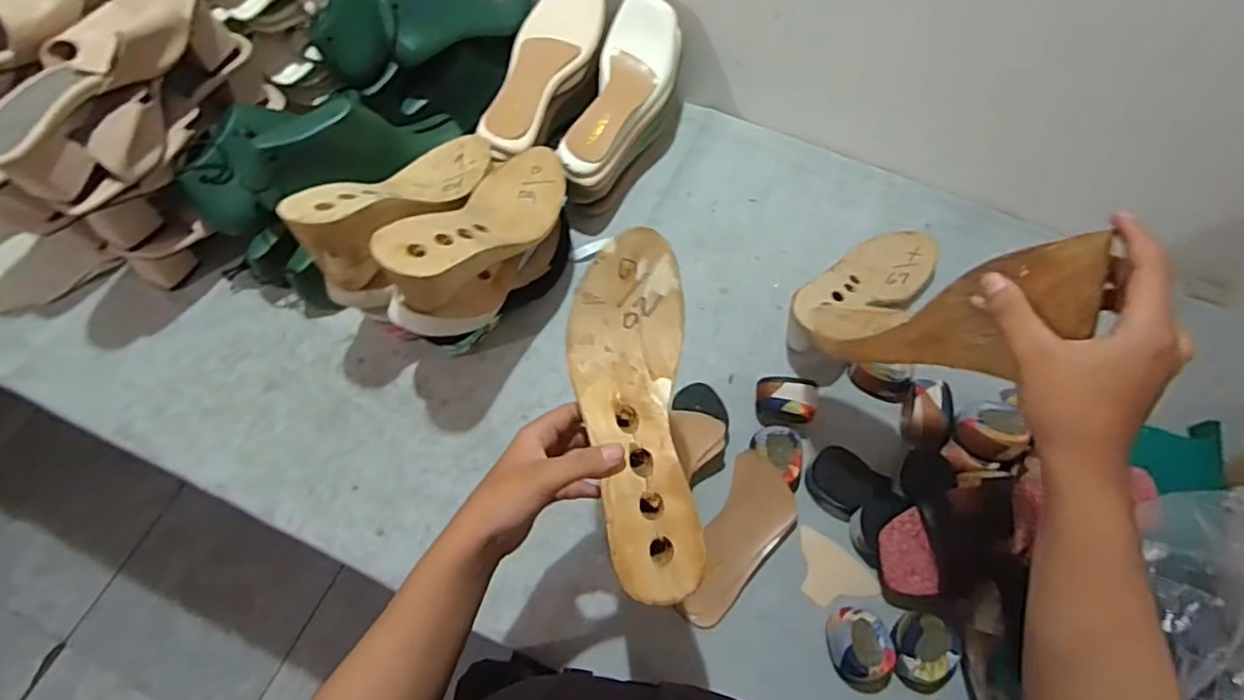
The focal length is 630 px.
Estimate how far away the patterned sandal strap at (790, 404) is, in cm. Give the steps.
Endpoints: (755, 401), (817, 401)
Physical span ≈ 6.5 cm
Apparent span = 817 − 755 = 62 px
Distance from the camera = focal length × physical span / apparent span = 630 × 6.5 / 62 = 66.0 cm
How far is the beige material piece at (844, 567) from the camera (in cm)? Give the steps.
Endpoints: (799, 539), (880, 592)
Physical span ≈ 9.4 cm
Apparent span = √((880 − 799)² + (592 − 539)²) = 97 px
Distance from the camera = focal length × physical span / apparent span = 630 × 9.4 / 97 = 61.1 cm
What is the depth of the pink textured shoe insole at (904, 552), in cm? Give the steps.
Endpoints: (910, 507), (929, 597)
Physical span ≈ 8.5 cm
Apparent span = √((929 − 910)² + (597 − 507)²) = 92 px
Distance from the camera = focal length × physical span / apparent span = 630 × 8.5 / 92 = 58.2 cm
